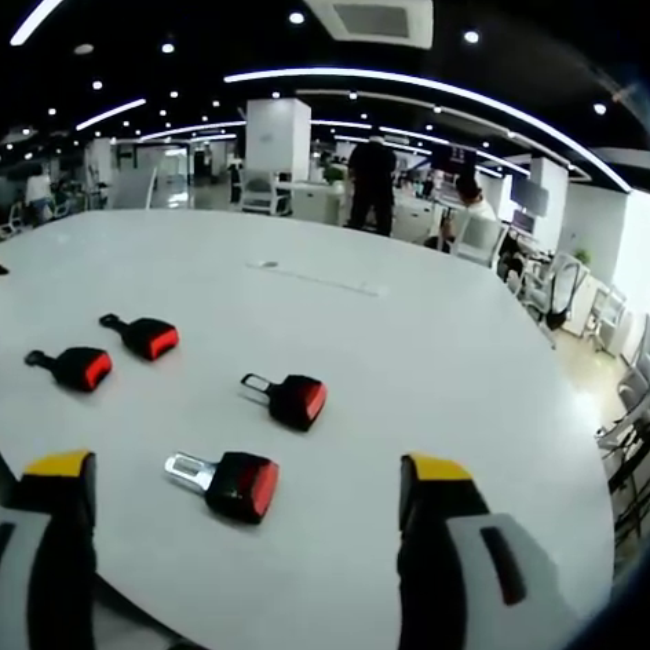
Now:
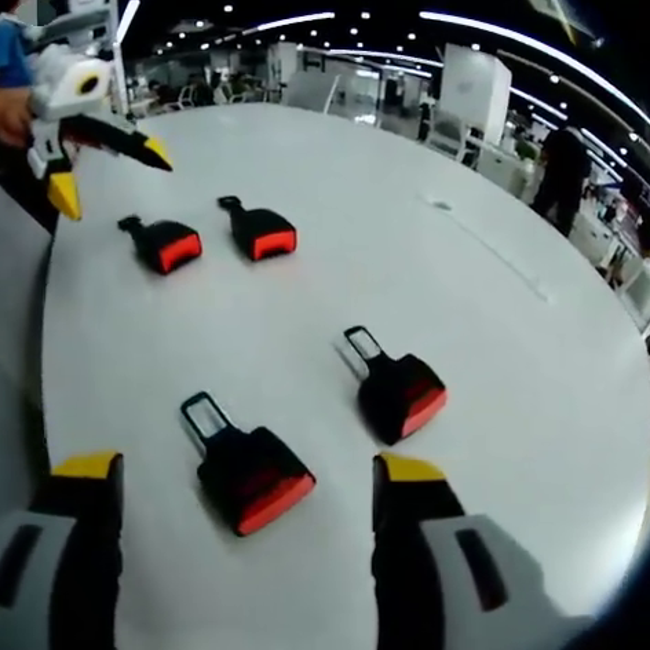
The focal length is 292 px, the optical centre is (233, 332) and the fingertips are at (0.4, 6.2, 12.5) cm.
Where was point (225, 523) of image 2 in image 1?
[239, 521]
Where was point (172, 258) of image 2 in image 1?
[94, 375]
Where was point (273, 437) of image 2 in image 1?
[237, 453]
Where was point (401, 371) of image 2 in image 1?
[289, 387]
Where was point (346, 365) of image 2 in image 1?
[251, 401]
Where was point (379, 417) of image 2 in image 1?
[289, 419]
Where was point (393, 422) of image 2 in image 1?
[300, 417]
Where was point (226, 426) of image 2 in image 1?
[204, 463]
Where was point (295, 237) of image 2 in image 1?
[176, 333]
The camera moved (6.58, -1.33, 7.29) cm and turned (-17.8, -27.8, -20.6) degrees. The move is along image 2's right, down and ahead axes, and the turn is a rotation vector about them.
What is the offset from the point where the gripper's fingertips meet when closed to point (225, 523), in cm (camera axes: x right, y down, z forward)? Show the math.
Same point in image 1: (239, 521)
Lens distortion: too large to triangulate
Depth by eye ≈ 13.9 cm
Right of the camera ≈ -0.5 cm
Down from the camera ≈ 10.8 cm
From the fingertips = (right, down, depth) - fingertips = (-0.5, 10.8, 13.9) - (0.4, 6.2, 12.5) = (-0.9, 4.6, 1.4) cm
Between the fingers? no
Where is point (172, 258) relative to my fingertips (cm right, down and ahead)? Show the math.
Same point in image 1: (94, 375)
Lens distortion: too large to triangulate
Depth by eye ≈ 26.5 cm
Right of the camera ≈ -5.7 cm
Down from the camera ≈ -7.0 cm
From the fingertips = (right, down, depth) - fingertips = (-5.7, -7.0, 26.5) - (0.4, 6.2, 12.5) = (-6.1, -13.2, 14.0) cm
Between the fingers? no
